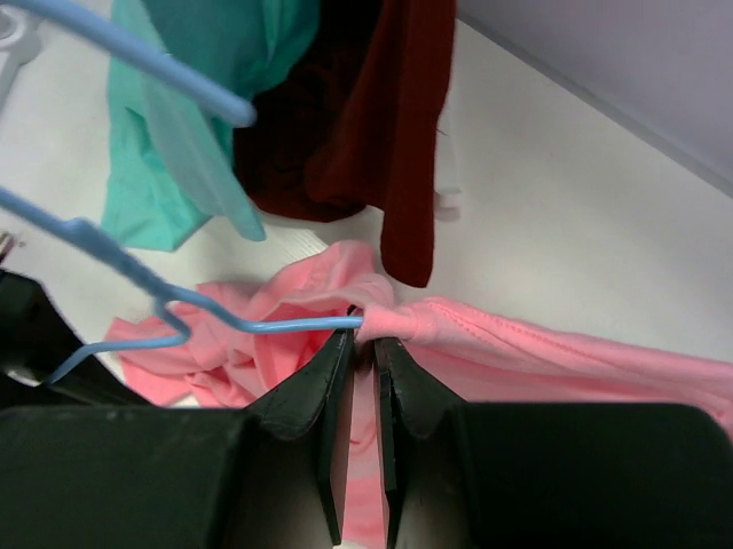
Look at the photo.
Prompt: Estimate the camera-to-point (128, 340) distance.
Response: 42.7 centimetres.

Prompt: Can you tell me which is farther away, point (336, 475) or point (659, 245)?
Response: Point (659, 245).

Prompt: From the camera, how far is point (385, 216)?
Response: 36.9 centimetres.

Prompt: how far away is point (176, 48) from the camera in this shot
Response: 29.2 centimetres.

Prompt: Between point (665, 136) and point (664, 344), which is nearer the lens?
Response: Point (664, 344).

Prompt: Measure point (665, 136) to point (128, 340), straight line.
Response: 64.9 centimetres.

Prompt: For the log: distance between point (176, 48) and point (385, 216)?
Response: 18.9 centimetres.

